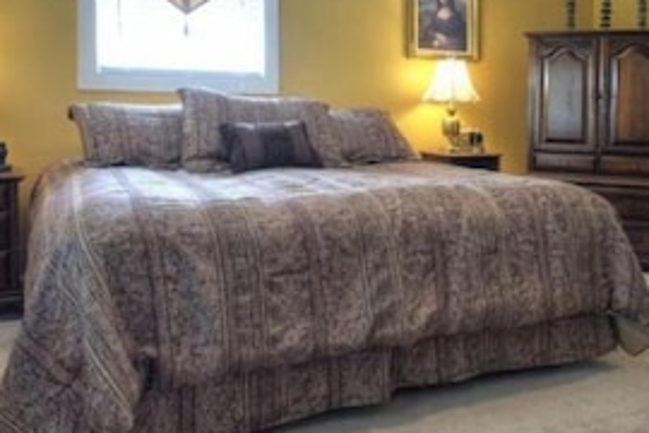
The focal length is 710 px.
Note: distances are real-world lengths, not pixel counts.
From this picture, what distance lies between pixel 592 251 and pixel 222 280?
1407 millimetres

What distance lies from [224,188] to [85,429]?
0.99m

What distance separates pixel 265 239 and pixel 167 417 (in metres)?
0.57

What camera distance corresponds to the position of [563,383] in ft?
8.68

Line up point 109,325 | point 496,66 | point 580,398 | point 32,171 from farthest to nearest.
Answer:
point 496,66, point 32,171, point 580,398, point 109,325

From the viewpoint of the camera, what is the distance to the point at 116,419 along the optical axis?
1968mm

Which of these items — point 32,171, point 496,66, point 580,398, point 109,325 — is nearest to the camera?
point 109,325

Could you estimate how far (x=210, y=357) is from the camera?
213cm

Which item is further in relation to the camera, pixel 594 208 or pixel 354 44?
pixel 354 44

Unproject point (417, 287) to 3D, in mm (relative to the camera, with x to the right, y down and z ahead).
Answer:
(317, 227, 2379)

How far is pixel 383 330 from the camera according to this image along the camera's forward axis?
2.33m

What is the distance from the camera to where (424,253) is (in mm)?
2396

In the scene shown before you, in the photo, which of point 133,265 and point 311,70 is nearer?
point 133,265

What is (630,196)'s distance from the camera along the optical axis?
14.2 feet

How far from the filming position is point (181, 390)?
2201 mm

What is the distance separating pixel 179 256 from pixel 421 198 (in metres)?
0.86

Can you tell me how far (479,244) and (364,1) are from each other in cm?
264

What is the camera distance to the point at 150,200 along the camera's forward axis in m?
2.32

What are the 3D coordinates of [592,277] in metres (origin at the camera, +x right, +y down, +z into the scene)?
(1.03, 0.23, 2.64)

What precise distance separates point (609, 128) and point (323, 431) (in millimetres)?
3084

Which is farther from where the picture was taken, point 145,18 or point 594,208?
point 145,18

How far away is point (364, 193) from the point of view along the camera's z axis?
248 centimetres

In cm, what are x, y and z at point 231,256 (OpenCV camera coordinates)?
(-26, 11, 217)
